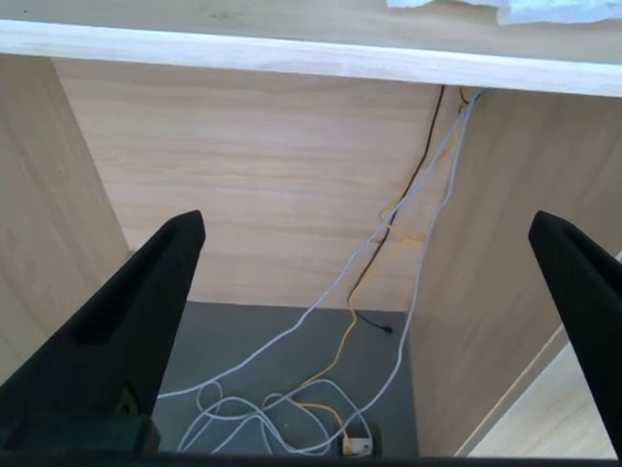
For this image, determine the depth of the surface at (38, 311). 0.774 m
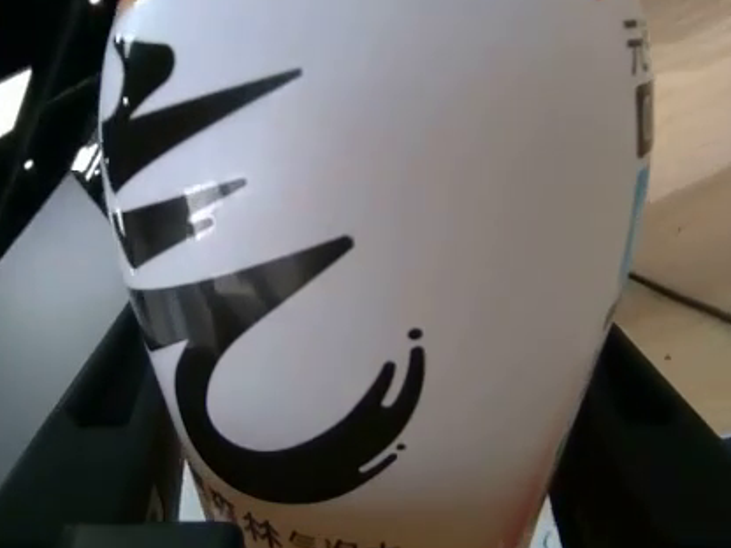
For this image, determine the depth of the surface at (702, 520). 0.070 m
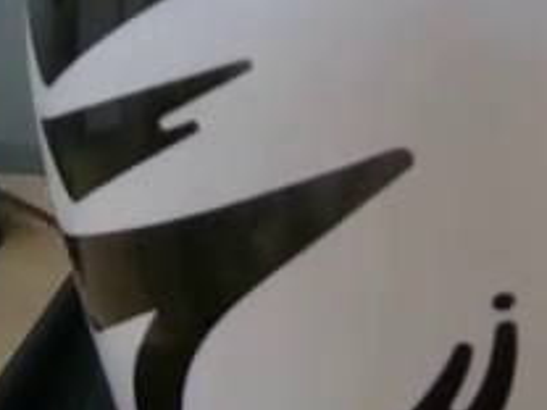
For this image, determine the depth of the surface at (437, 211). 0.061 m
